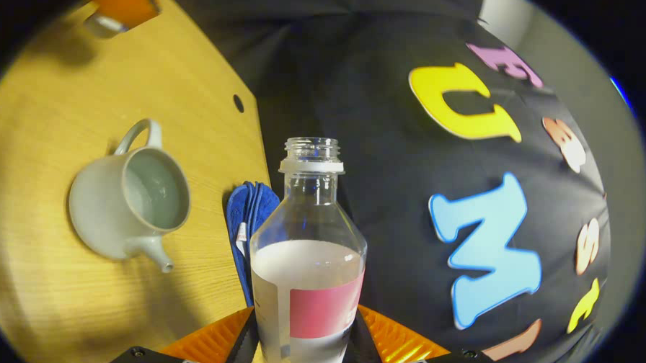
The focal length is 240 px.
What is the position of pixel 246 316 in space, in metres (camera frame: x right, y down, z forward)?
(-0.044, 0.089, 0.108)

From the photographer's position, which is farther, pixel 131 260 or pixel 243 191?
pixel 243 191

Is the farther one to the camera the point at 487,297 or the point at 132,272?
the point at 487,297

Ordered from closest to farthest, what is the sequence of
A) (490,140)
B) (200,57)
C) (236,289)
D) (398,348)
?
(398,348), (236,289), (200,57), (490,140)

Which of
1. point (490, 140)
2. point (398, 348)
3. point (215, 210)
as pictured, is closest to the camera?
point (398, 348)

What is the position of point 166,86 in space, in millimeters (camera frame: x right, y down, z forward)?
(-218, -167, 251)

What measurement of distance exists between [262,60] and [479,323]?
959 mm

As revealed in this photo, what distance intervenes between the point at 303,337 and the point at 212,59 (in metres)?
0.638

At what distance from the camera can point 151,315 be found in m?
0.107

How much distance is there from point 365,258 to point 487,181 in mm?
530

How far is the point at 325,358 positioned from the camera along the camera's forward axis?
8.8 cm

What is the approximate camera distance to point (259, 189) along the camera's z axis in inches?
13.75

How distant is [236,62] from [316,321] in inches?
28.69

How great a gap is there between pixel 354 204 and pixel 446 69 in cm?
56.6

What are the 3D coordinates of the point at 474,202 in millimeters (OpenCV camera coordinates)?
(351, 39, 448)

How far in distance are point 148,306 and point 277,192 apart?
17.42 inches

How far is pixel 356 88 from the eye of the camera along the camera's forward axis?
58.5 cm

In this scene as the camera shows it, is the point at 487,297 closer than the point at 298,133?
Yes

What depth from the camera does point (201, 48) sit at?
16.23 inches

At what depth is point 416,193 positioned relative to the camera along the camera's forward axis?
1.561ft

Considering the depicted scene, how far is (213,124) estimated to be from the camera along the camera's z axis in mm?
359

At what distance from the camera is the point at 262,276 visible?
8.7 centimetres

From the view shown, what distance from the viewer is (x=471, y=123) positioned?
508 millimetres
